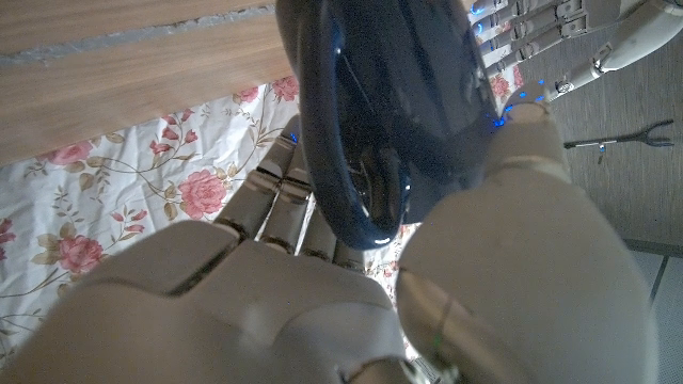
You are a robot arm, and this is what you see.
- depth of point (x=127, y=157): 40.6 centimeters
- point (x=76, y=258) z-depth: 38.3 centimeters
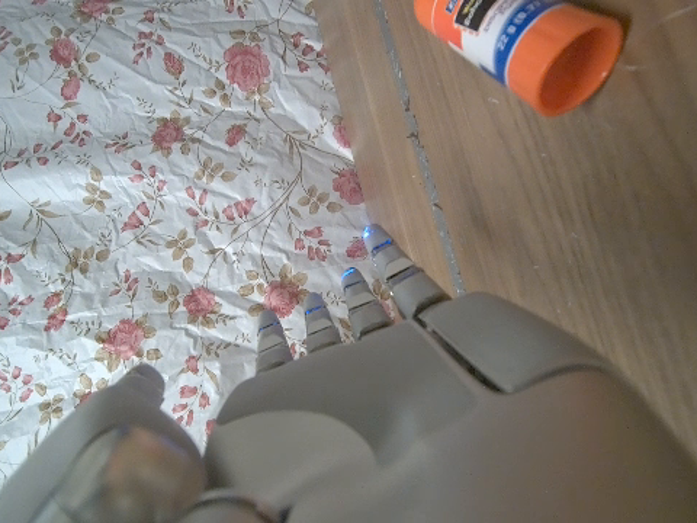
- depth of the glue stick at (x=524, y=35): 12.1 centimeters
- point (x=466, y=259) z-depth: 25.1 centimeters
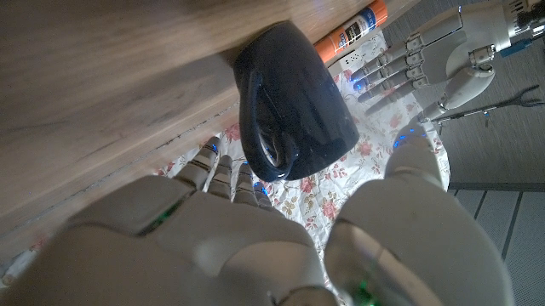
- depth of the mug at (x=293, y=101): 13.3 centimeters
- point (x=157, y=133) z-depth: 20.9 centimeters
